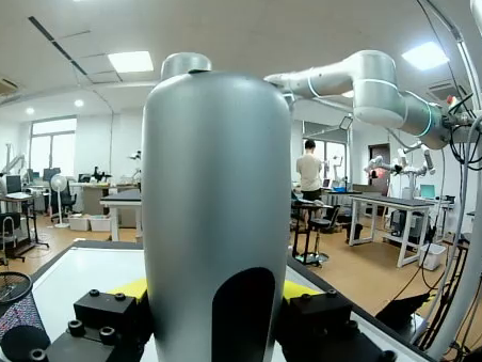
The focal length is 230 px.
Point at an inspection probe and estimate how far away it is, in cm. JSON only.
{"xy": [214, 269], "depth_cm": 6.9}
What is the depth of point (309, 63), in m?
2.678
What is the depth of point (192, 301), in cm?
7.0
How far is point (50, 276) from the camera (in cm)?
37.7
